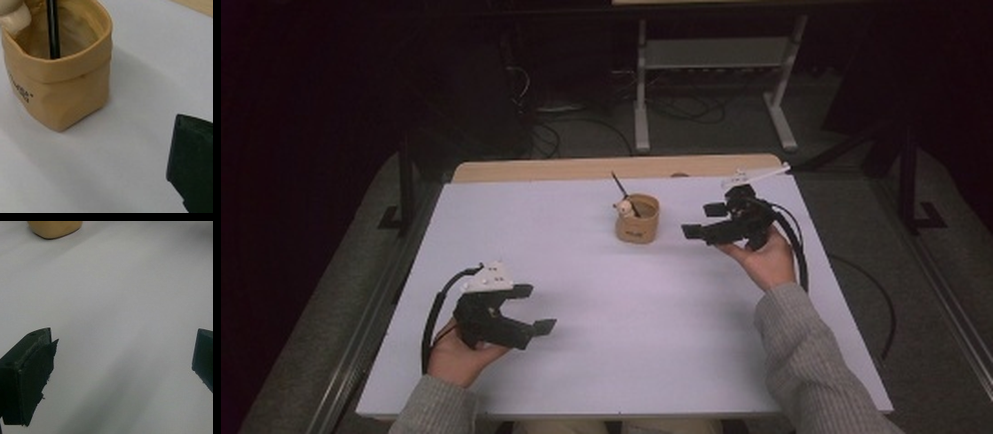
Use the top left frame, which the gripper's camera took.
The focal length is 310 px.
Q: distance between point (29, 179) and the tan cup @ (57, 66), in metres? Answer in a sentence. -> The distance of point (29, 179) from the tan cup @ (57, 66) is about 0.085 m.
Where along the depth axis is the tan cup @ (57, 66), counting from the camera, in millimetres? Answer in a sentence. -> In camera coordinates, the tan cup @ (57, 66) has a depth of 180 mm.
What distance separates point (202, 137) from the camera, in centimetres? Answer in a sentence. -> The camera sees point (202, 137) at a depth of 9.3 cm.
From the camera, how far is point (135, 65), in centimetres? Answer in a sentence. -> Point (135, 65) sits 28.0 cm from the camera.
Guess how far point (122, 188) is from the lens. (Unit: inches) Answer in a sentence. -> Measured from the camera, point (122, 188) is 8.4 in away.
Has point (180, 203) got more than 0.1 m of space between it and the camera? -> yes
